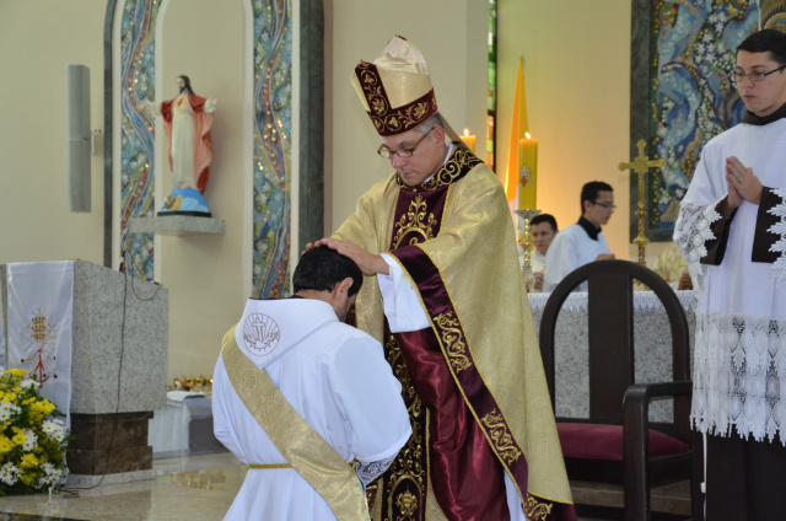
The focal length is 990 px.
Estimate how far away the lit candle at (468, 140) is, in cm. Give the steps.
Edge pixels: (460, 136), (474, 152)
Physical span ≈ 10.7 cm
Apparent span = √((474 - 460)² + (152 - 136)²) = 21 px
Distance = focal length · physical span / apparent span = 990 · 10.7 / 21 = 504.4 cm
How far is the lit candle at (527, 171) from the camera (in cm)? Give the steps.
Edge pixels: (528, 135), (527, 209)
Physical span ≈ 37.6 cm
Apparent span = √((528 - 527)² + (209 - 135)²) = 74 px
Distance = focal length · physical span / apparent span = 990 · 37.6 / 74 = 503.0 cm
